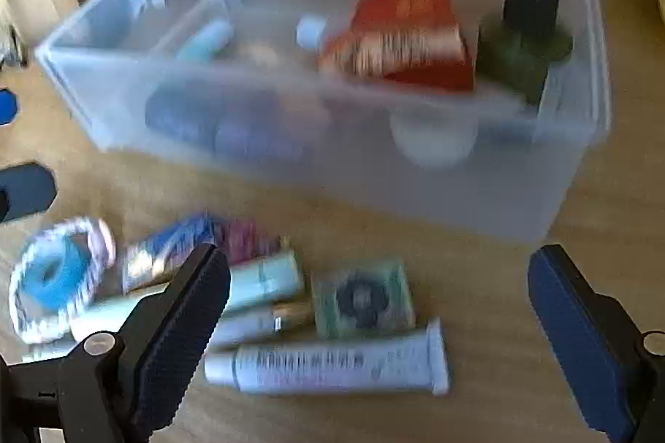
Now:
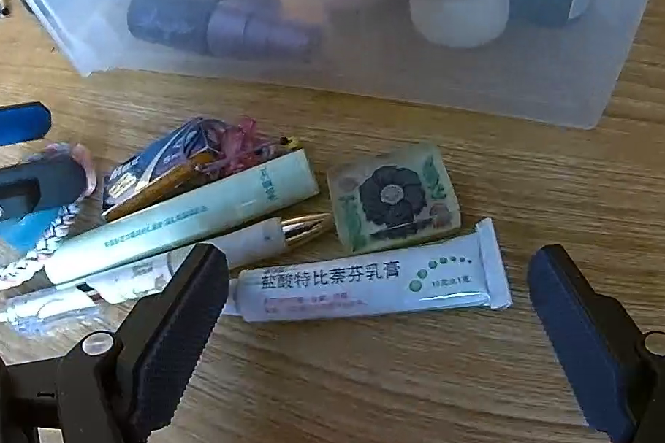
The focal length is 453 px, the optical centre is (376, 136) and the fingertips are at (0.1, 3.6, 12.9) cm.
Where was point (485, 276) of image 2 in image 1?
[431, 367]
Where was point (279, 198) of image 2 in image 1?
[271, 291]
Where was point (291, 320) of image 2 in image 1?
[278, 392]
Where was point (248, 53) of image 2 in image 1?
[250, 158]
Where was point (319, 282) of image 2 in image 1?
[302, 361]
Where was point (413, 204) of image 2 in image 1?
[378, 309]
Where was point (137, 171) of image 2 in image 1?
[152, 252]
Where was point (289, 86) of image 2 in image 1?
[283, 187]
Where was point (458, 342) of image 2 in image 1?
[412, 418]
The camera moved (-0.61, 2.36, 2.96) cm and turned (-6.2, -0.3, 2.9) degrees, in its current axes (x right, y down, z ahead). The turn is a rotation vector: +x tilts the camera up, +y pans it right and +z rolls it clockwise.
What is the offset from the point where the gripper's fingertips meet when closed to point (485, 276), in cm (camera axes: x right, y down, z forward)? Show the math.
Same point in image 1: (431, 367)
Lens distortion: large, but it has little effect on this depth
Without the rotation = (431, 367) rotated by (6.2, 0.3, -2.9) degrees = (441, 305)
Shift in x = 441 − 485 = -44 px
Pixels from centre = 441 − 376 = 65 px
Depth = (focal length × move right − pixels from centre × move ahead) ÷ shift = (453 × (-0.61) − 65 × 2.96) ÷ (-44) = (-276.33 − 192.4) ÷ (-44) = -468.73 ÷ (-44) = 10.7 cm
Right of the camera ≈ 2.7 cm
Down from the camera ≈ 3.5 cm
From the fingertips = (right, down, depth) − fingertips = (2.7, 3.5, 10.7) − (0.1, 3.6, 12.9) = (2.6, -0.1, -2.2) cm
Between the fingers? maybe
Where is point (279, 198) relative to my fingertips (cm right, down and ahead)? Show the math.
Same point in image 1: (271, 291)
Lens distortion: too large to triangulate
Estimated depth ≈ 13.5 cm
Right of the camera = (x − centre x) × depth ÷ focal length = (279 − 376) × 13.5 ÷ 453 = -2.9 cm
Down from the camera = (y − centre y) × depth ÷ focal length = (198 − 136) × 13.5 ÷ 453 = 1.8 cm
From the fingertips = (right, down, depth) − fingertips = (-2.9, 1.8, 13.5) − (0.1, 3.6, 12.9) = (-3.0, -1.8, 0.6) cm
Between the fingers? maybe
